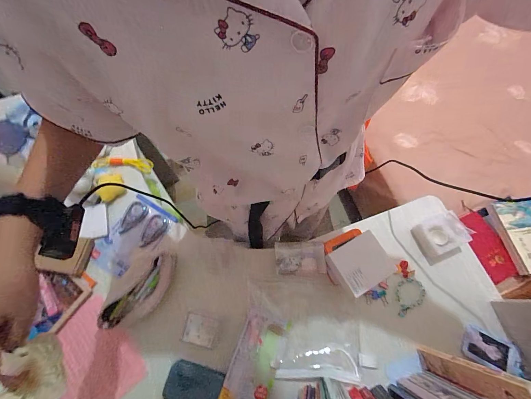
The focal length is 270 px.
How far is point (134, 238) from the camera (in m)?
0.64
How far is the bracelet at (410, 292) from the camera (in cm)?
61.0
